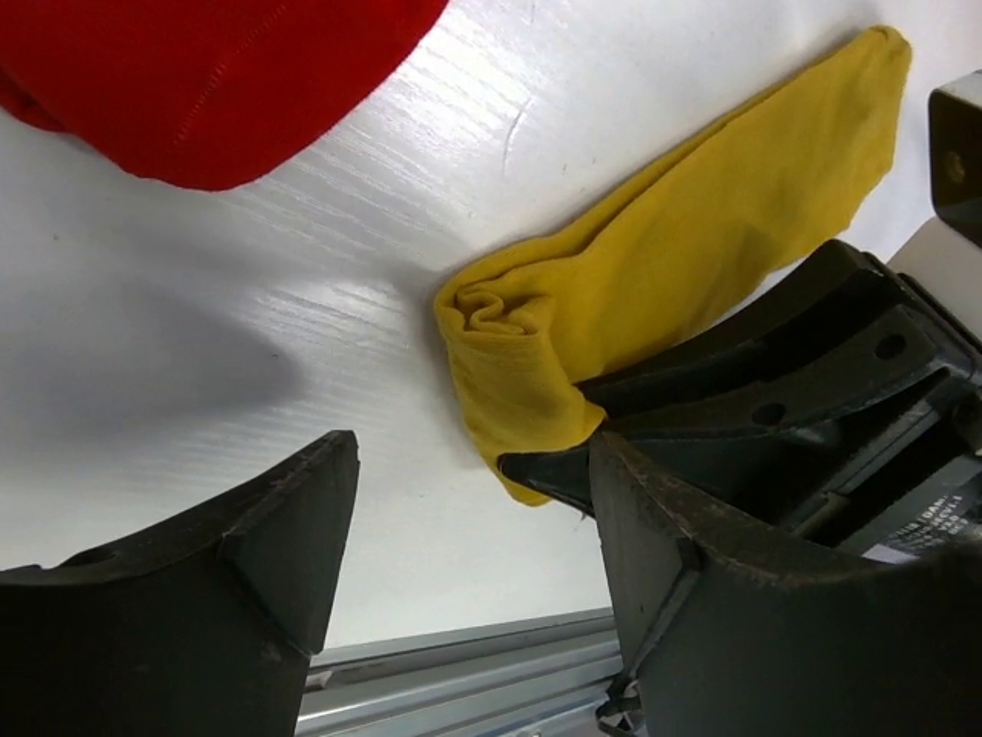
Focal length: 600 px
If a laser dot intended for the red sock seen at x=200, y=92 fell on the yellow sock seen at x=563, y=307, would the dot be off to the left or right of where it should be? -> right
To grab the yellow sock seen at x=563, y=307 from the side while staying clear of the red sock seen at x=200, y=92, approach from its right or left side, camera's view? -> right
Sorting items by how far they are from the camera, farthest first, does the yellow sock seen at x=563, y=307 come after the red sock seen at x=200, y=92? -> no
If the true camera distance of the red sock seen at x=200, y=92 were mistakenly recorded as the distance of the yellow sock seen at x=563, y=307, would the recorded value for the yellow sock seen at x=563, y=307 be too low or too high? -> too low
